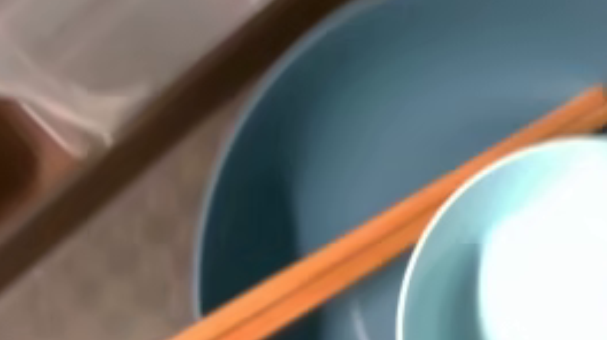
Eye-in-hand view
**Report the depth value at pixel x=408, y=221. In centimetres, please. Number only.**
25

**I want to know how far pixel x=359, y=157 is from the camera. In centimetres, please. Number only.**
28

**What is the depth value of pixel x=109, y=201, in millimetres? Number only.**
306

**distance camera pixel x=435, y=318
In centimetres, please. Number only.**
25

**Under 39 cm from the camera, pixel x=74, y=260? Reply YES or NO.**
YES.

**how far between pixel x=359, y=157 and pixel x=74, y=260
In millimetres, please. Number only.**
116

